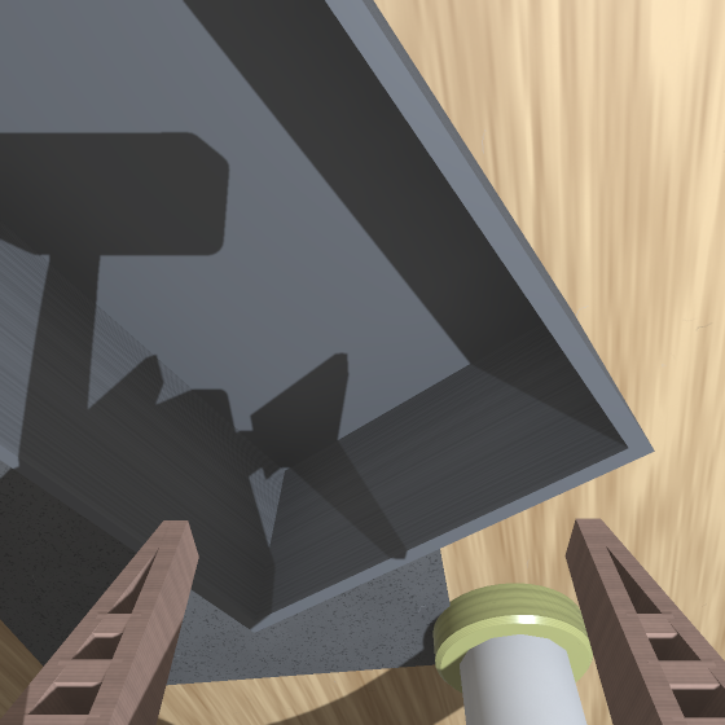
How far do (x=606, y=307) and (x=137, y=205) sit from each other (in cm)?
18.0

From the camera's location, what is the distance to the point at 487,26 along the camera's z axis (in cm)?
17.3

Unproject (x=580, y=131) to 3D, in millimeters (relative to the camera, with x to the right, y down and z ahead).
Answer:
(72, -77, 189)

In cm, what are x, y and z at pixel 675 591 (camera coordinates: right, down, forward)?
(17.6, 12.9, 32.1)

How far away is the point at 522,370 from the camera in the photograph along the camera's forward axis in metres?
0.209

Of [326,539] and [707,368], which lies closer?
[326,539]

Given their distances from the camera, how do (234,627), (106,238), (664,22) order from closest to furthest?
1. (664,22)
2. (106,238)
3. (234,627)

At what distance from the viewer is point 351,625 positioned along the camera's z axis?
34.5 centimetres

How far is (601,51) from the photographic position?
176mm

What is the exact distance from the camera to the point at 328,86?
178 mm

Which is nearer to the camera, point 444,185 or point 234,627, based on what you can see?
point 444,185

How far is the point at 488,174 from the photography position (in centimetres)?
19.7

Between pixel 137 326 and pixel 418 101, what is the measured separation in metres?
0.160

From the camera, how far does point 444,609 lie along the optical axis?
0.333 meters

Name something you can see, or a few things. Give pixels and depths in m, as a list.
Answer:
- bin (272, 298): 0.220 m

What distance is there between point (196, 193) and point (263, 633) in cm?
27.3

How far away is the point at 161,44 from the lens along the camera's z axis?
0.569 feet

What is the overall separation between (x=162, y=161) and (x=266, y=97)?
4.2cm
